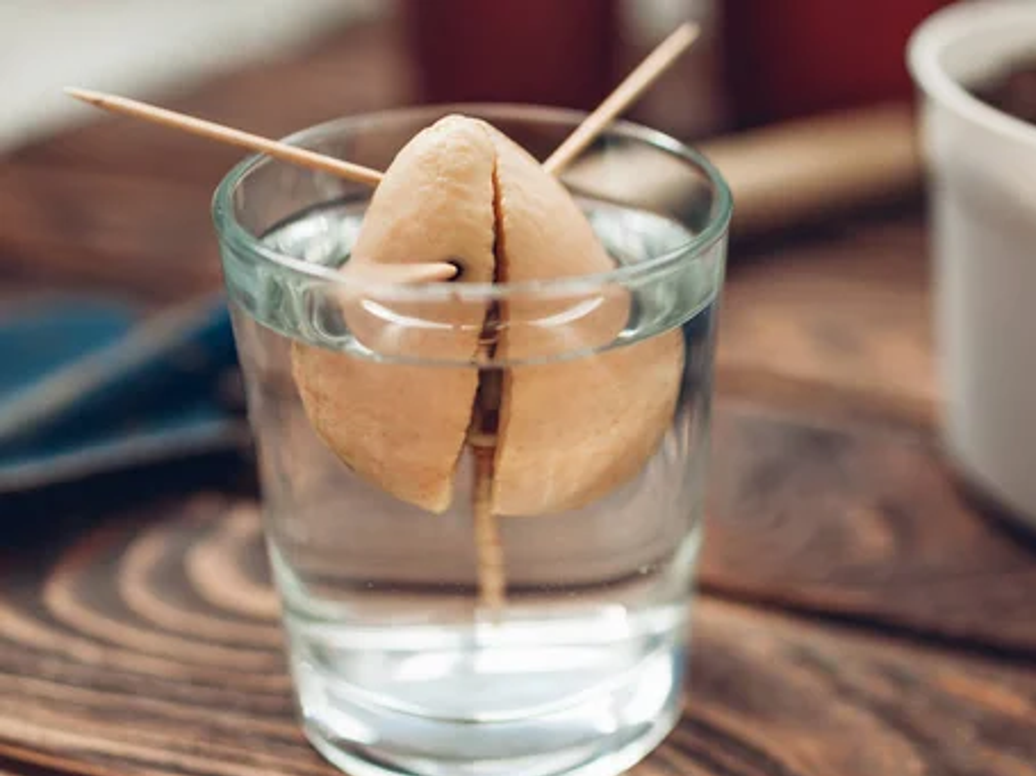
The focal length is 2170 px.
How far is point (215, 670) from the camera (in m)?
0.34
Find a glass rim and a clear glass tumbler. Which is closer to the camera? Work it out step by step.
Glass rim: at (479, 287), depth ≈ 27.4 cm
Clear glass tumbler: at (495, 565), depth ≈ 30.9 cm
Compare the depths: 27.4 < 30.9
Answer: glass rim
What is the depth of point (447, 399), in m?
0.28
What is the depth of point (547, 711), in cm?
31.3
